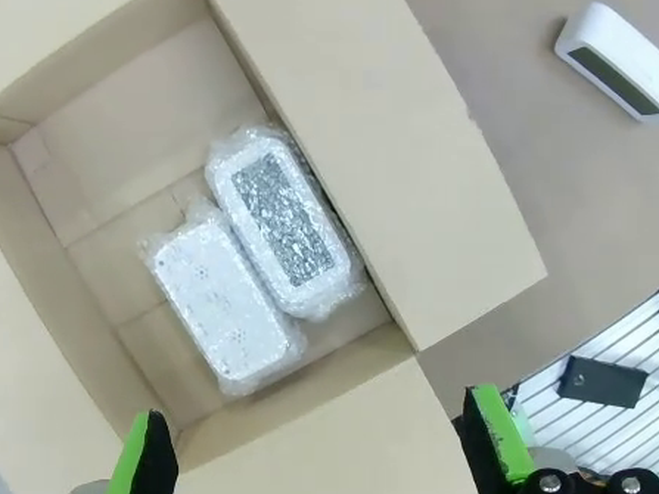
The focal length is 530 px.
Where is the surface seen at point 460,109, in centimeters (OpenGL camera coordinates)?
(9.9, 10.2, -38.2)

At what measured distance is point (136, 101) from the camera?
0.465 meters

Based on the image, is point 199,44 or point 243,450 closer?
point 243,450

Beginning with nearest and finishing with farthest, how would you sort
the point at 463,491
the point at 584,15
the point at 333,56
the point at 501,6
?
the point at 333,56, the point at 463,491, the point at 584,15, the point at 501,6

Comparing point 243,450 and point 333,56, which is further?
point 243,450

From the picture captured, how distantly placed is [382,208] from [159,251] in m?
0.191

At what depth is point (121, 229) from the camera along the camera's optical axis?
481 mm

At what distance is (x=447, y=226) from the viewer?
0.394m

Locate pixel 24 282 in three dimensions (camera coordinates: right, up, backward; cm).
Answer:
(-25.3, -2.9, -39.2)

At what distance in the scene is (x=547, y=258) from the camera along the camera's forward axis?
51.9 centimetres

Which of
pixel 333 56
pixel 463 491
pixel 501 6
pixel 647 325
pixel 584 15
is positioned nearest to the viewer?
pixel 333 56

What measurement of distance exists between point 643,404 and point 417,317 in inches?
22.41

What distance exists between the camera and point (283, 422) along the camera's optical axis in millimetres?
425

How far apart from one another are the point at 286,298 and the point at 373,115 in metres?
0.170

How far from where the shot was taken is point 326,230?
0.441 meters

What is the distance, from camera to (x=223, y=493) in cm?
41.8

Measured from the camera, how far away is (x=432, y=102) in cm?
38.0

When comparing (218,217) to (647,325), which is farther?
(647,325)

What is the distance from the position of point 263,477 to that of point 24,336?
23.3 cm

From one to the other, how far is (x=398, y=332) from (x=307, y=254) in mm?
113

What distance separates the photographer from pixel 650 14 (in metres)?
0.484

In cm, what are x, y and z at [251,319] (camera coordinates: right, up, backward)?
(-6.6, -6.2, -44.9)

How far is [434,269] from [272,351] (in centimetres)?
15.8
